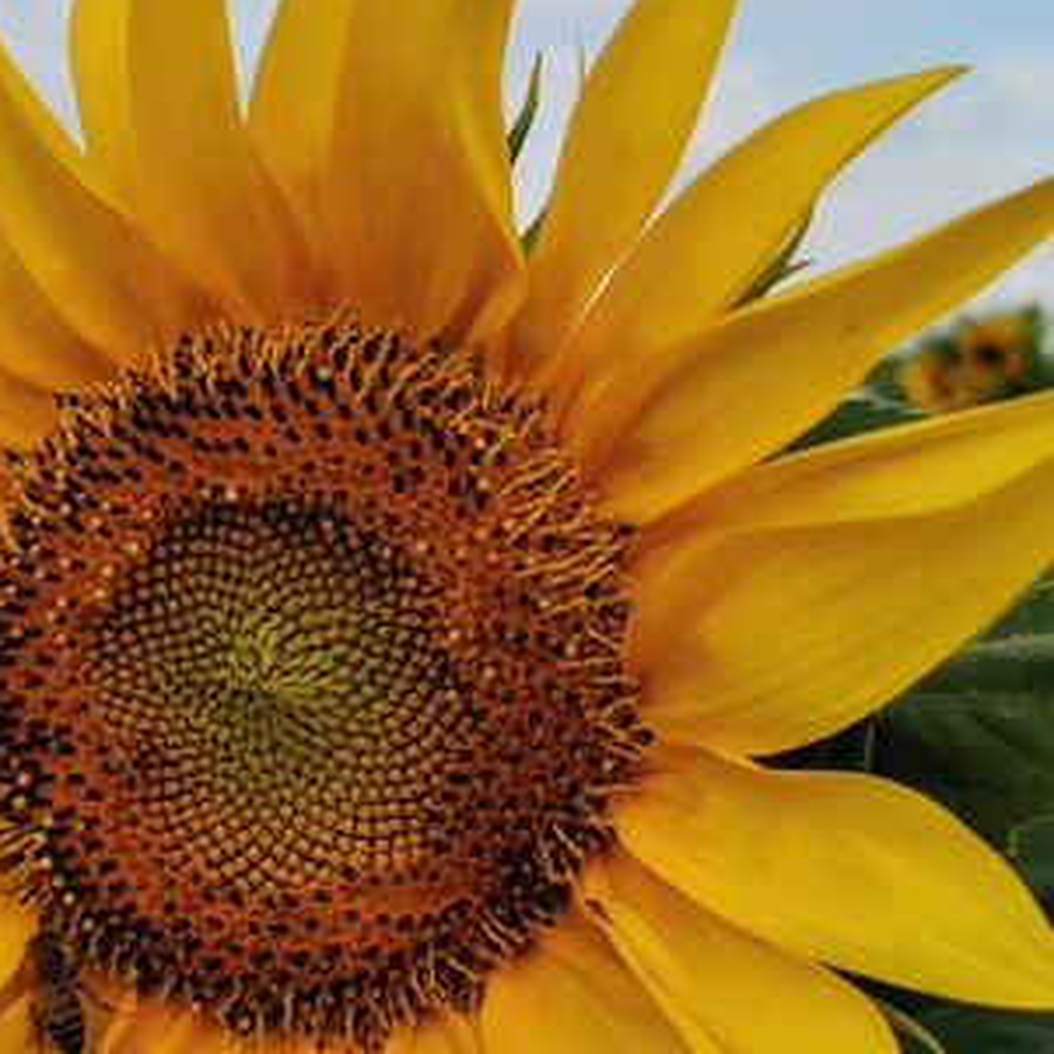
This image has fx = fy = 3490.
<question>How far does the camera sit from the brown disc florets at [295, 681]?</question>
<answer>40.4 cm.</answer>
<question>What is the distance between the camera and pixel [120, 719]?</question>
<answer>41.6 cm.</answer>
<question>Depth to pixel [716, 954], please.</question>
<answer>36.4 cm.</answer>
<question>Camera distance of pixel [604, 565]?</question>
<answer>38.1 cm.</answer>
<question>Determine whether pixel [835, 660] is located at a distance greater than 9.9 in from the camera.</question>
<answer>Yes.</answer>
